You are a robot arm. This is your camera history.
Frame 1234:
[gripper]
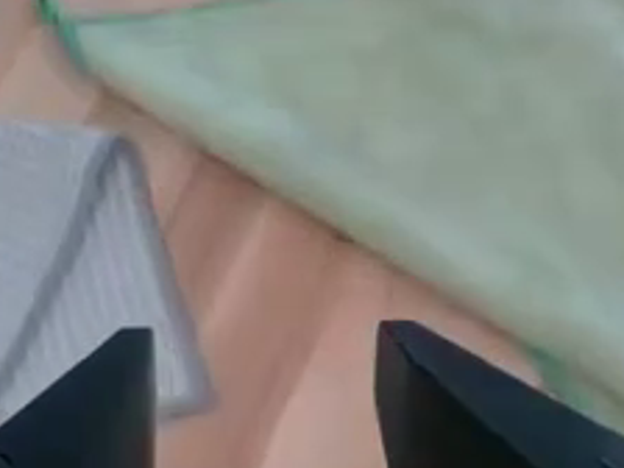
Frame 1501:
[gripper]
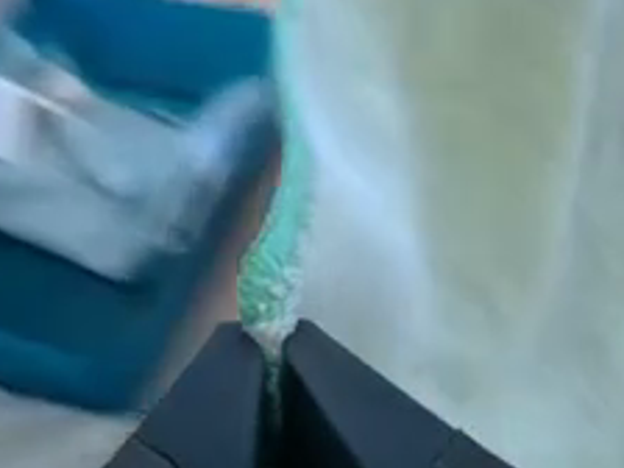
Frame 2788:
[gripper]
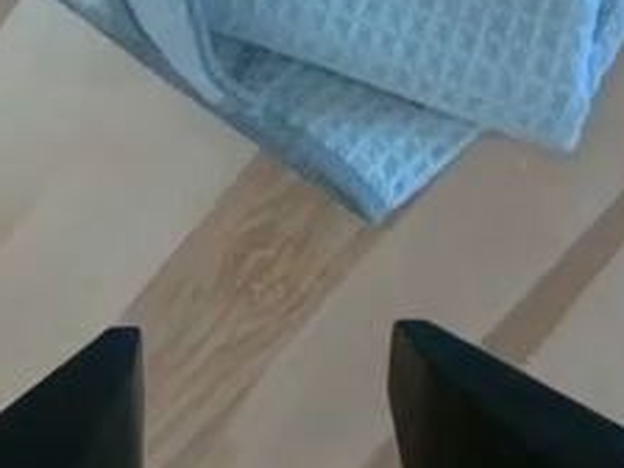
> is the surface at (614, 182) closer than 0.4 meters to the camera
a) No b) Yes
b)
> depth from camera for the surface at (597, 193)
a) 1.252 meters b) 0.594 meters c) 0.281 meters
c)
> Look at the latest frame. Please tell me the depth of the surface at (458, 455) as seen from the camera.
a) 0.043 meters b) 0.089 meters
b)
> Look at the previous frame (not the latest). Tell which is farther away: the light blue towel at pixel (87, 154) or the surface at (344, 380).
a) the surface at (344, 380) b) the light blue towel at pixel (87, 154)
b)
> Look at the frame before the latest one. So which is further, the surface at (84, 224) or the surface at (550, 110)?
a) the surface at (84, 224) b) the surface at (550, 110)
a)
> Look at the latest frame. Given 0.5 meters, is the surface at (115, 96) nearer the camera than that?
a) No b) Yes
b)
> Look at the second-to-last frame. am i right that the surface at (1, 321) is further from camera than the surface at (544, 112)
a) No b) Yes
b)
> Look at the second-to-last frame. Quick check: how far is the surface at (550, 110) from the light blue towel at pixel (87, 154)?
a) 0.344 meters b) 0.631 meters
a)
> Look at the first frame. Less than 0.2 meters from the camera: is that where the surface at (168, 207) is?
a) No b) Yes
a)
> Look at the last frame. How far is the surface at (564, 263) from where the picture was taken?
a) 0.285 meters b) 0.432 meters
a)
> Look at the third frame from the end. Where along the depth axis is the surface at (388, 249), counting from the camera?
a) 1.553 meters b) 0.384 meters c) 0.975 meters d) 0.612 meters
b)
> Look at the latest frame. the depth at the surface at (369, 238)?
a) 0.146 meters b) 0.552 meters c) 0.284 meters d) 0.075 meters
c)
